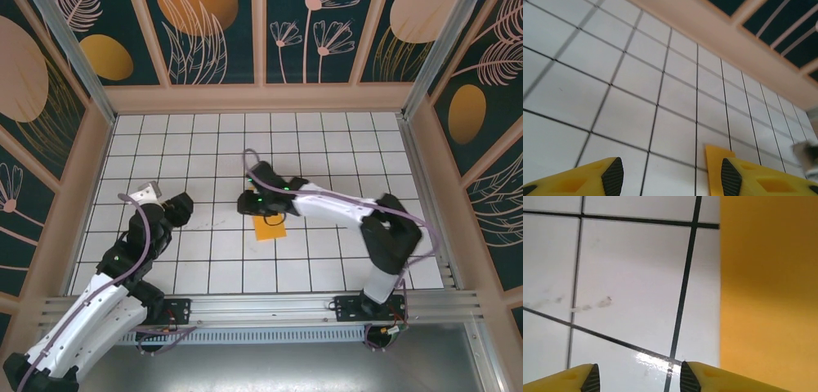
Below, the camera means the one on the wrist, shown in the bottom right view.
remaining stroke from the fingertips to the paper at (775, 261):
66 mm
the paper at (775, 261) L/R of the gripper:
Right
